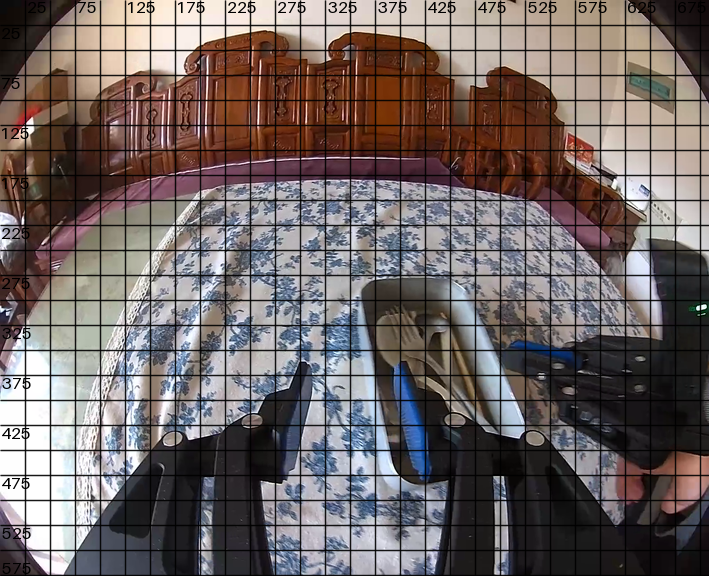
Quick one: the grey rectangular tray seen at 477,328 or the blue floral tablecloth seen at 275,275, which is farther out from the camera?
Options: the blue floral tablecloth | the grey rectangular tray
the blue floral tablecloth

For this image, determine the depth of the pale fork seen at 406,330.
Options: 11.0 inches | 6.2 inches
11.0 inches

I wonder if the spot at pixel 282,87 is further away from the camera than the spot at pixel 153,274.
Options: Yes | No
Yes

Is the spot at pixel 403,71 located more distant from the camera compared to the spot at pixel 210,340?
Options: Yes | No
Yes

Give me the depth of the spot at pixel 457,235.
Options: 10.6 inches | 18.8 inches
18.8 inches

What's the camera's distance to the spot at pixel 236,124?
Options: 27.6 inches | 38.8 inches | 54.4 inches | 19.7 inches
38.8 inches

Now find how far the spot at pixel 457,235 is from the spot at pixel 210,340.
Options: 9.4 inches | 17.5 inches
17.5 inches

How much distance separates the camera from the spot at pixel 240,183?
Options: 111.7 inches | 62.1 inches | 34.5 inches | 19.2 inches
34.5 inches

